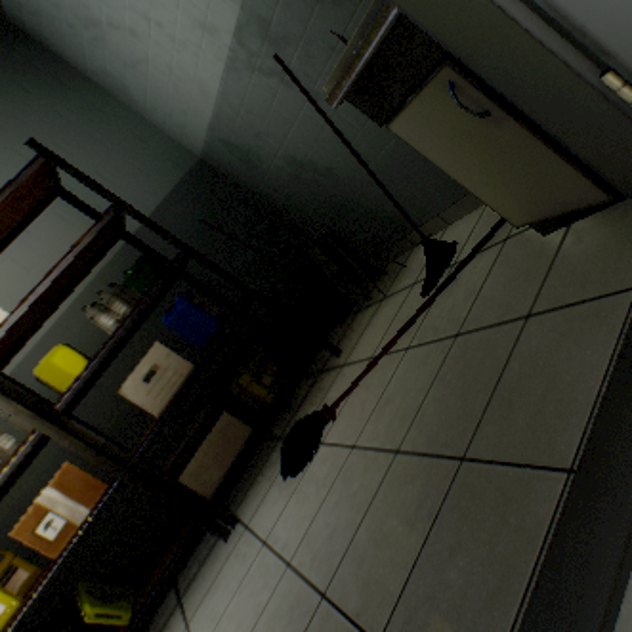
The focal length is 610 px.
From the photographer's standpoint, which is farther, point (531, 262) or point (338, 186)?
point (338, 186)

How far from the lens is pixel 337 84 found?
194 centimetres

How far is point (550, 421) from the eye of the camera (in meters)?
1.51

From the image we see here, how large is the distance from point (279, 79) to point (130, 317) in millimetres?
1647

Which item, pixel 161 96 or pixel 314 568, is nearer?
pixel 314 568

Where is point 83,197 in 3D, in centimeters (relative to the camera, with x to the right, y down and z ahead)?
(-162, -88, 459)

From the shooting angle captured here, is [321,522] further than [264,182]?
No

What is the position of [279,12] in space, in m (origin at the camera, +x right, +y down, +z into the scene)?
(-0.18, -1.46, 2.80)

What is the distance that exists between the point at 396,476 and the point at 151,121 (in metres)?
3.64

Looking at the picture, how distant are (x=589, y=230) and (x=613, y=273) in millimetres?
337

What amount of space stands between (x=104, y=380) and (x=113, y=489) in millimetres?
969

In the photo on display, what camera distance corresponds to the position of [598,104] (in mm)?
1235

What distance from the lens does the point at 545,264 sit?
205cm

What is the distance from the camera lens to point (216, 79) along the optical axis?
368 centimetres

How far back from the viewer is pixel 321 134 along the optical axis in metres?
3.55

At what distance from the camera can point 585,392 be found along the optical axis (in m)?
1.44

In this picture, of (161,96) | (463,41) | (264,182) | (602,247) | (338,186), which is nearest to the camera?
(463,41)

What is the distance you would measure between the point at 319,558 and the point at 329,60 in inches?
86.0

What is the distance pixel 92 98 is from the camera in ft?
15.4

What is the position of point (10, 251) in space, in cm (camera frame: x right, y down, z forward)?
(-199, -48, 444)

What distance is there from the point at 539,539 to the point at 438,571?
0.37m

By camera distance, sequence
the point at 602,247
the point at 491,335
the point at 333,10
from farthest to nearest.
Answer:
the point at 333,10 > the point at 491,335 > the point at 602,247

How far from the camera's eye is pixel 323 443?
322 centimetres
